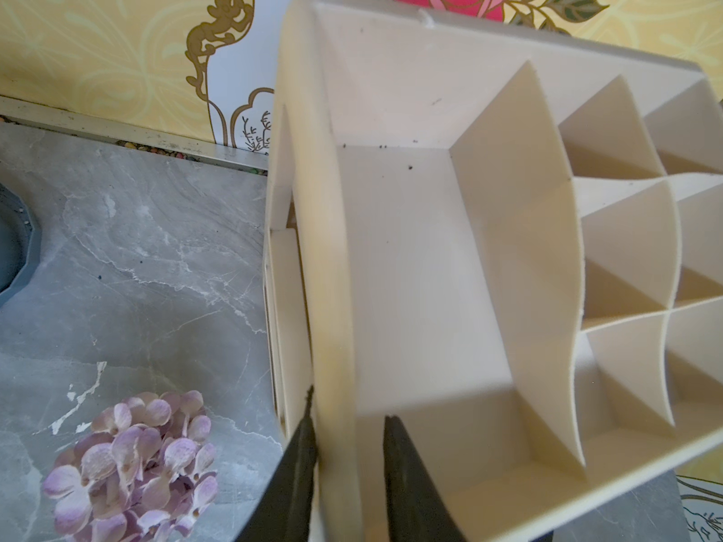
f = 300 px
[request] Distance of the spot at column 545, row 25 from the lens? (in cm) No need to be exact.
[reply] The spot at column 545, row 25 sits about 25cm away.
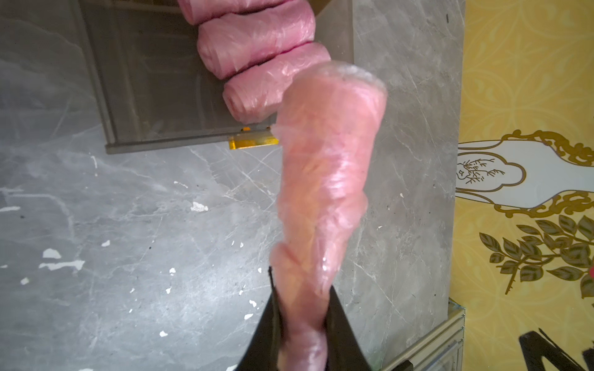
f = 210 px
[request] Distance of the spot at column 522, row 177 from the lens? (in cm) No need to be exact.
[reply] The spot at column 522, row 177 sits about 40cm away.
